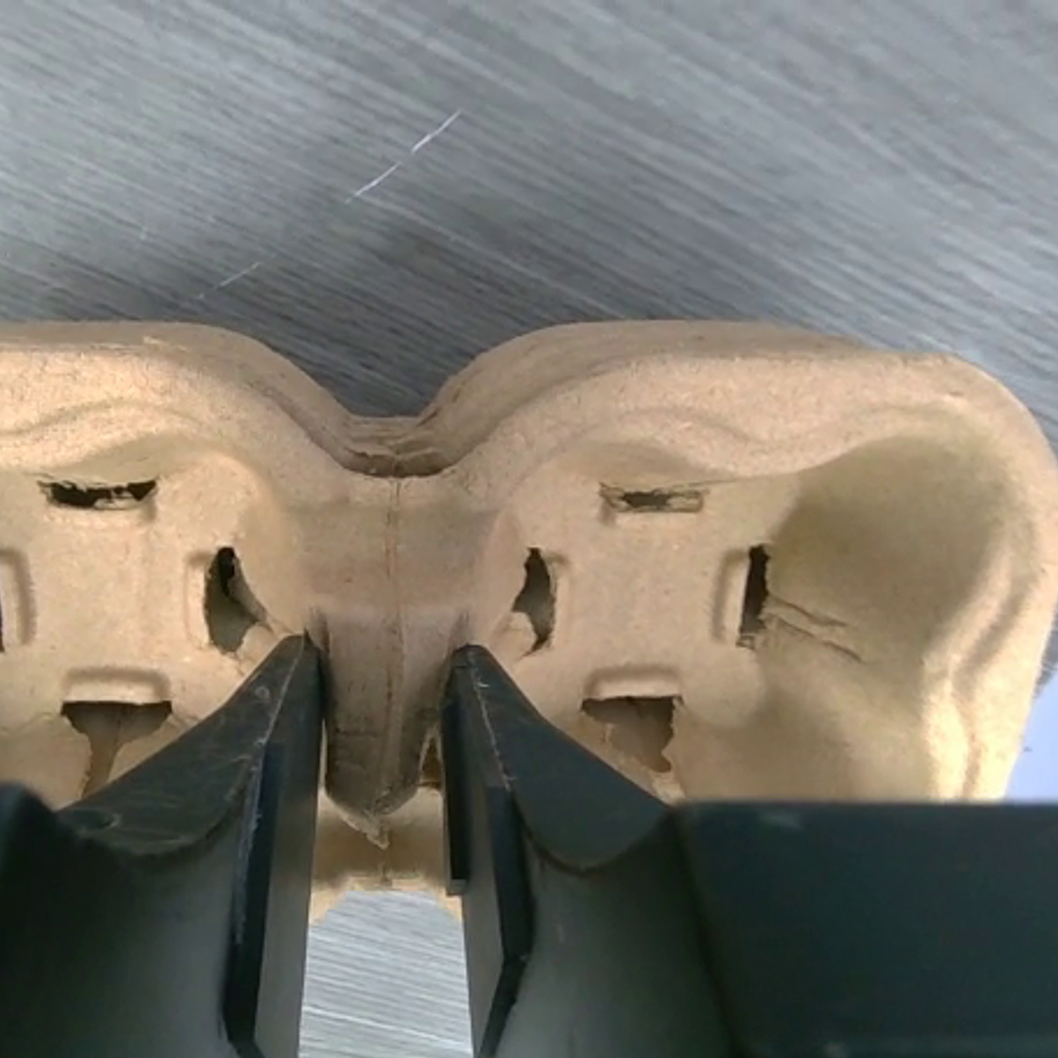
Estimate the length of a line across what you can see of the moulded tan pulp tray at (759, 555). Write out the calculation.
Actual span ≈ 7.8 cm
Edges: (363, 419), (365, 881)
Span in pixels = √((365 − 363)² + (881 − 419)²) = 462 px
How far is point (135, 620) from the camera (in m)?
0.175
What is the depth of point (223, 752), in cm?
9.5
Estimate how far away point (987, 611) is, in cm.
14.0
